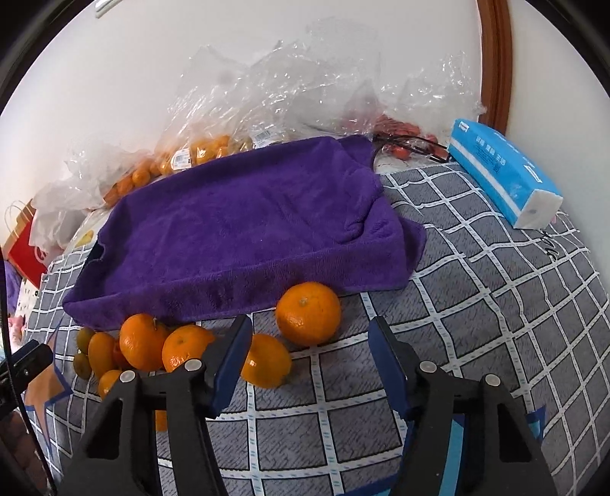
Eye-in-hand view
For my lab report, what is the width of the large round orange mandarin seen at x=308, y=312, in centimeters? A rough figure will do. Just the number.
4
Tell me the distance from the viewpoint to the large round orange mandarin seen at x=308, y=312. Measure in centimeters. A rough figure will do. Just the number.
13
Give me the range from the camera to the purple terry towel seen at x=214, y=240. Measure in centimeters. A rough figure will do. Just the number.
22
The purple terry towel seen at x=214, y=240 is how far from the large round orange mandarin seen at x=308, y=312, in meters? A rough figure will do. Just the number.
0.13
